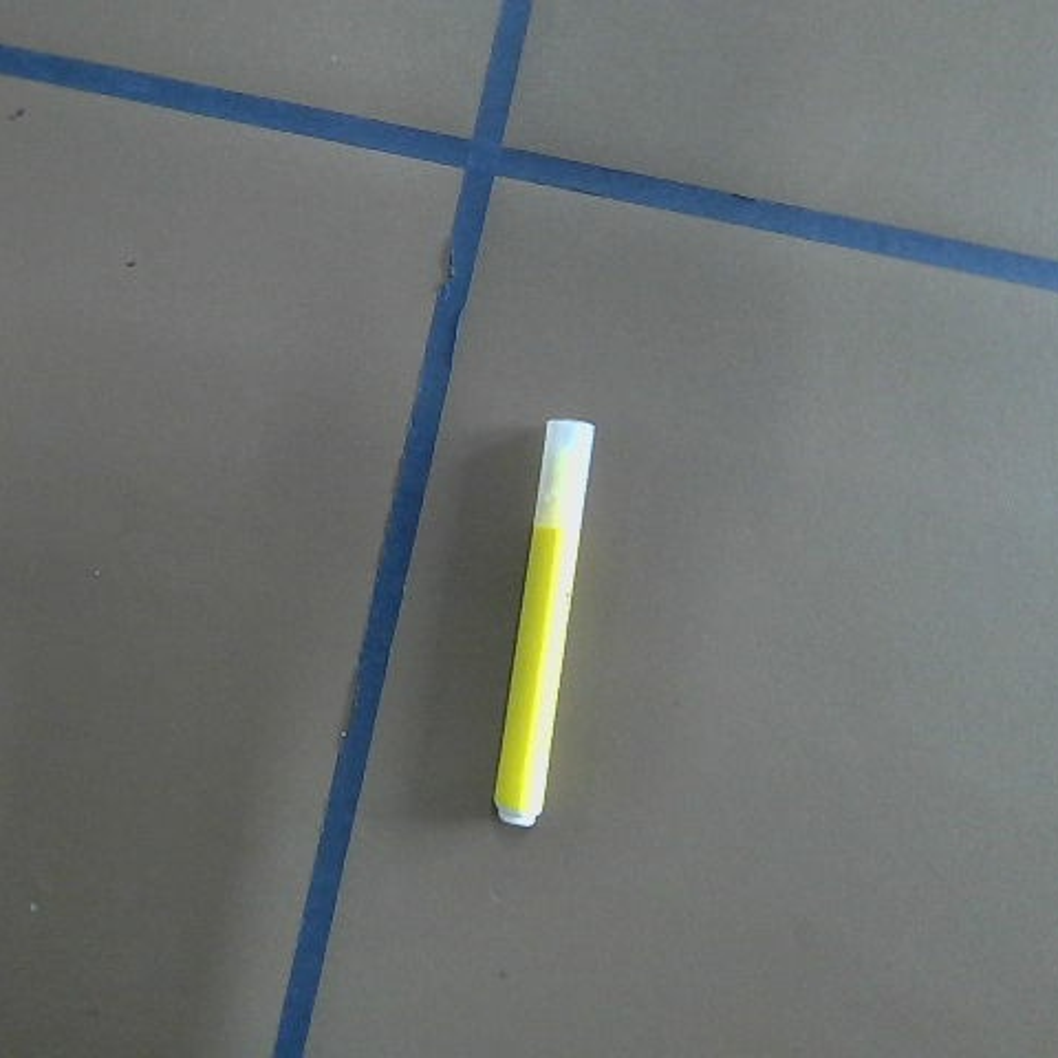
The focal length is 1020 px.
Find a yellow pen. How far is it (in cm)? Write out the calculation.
Location: (527, 732)
Edge pixels: (515, 822), (571, 421)
Apparent size = √((571 − 515)² + (822 − 421)²) = 405 px
Real size ≈ 13.1 cm
Depth = focal length × real size ÷ apparent size = 1020 × 13.1 ÷ 405 = 33.0 cm
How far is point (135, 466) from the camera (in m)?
0.345
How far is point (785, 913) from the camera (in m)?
0.339
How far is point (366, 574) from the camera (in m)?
0.343
